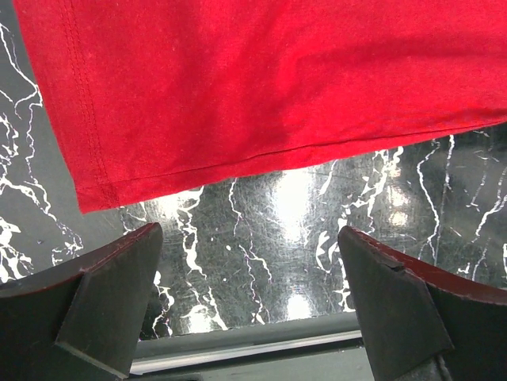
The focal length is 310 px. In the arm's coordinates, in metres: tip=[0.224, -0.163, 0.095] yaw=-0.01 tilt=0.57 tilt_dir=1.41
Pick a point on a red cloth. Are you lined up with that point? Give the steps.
Red cloth: at (171, 97)
Where the gripper would land: (240, 183)
Offset right in the picture ≈ -0.047 m
Offset up in the picture ≈ 0.062 m
Picture right, in the arm's axes = (cos(yaw), sin(yaw)) = (cos(-0.01), sin(-0.01)) = (1.000, -0.010)
Picture up, in the arm's axes = (-sin(yaw), cos(yaw)) = (0.010, 1.000)
Move = offset right × picture right + offset up × picture up = -0.047 × (1.000, -0.010) + 0.062 × (0.010, 1.000) = (-0.046, 0.062) m
Goal = tip + move = (0.224, -0.163) + (-0.046, 0.062) = (0.178, -0.101) m
Length of the move = √((-0.046)² + 0.062²) = 0.077 m
Lined up (within 0.02 m)? 0.077 ≥ 0.02, so no
